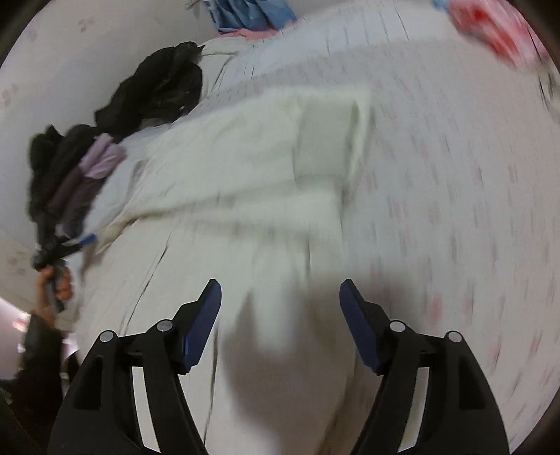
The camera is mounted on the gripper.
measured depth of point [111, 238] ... 351 mm
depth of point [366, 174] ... 214 mm
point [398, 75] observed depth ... 253 mm
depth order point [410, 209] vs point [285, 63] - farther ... Point [285, 63]
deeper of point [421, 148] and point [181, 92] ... Point [181, 92]
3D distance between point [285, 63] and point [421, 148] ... 484 mm
